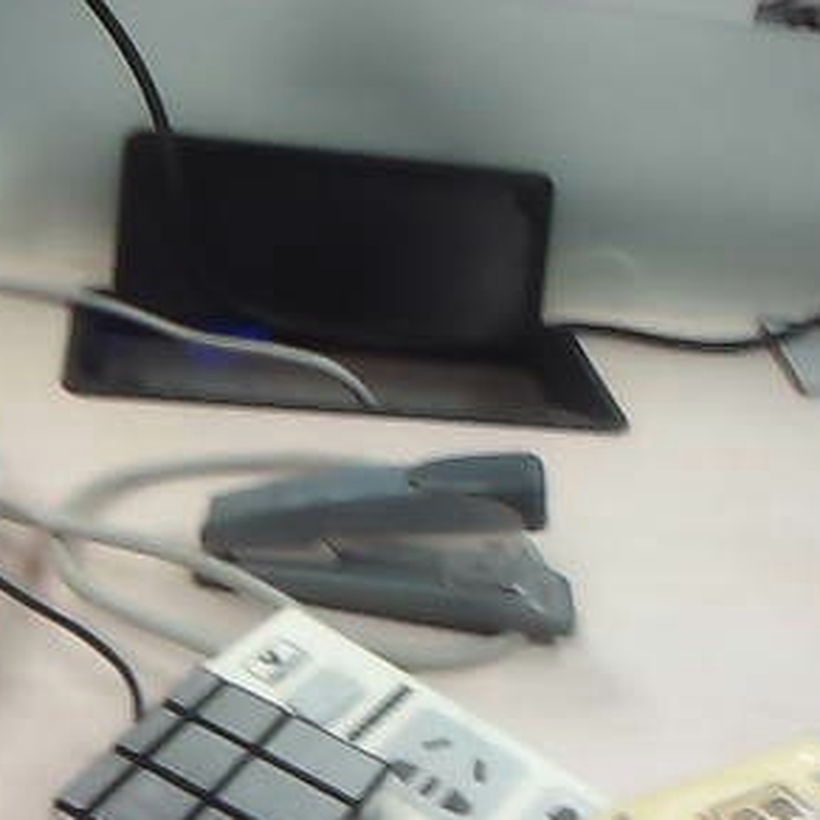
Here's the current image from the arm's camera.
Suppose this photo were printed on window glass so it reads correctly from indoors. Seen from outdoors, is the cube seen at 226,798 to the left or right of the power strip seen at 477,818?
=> right
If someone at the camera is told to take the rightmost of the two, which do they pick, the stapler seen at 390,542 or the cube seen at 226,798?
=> the stapler
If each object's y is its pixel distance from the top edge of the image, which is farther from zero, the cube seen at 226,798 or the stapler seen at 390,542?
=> the cube
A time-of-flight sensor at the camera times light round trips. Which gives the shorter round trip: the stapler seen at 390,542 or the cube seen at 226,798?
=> the cube
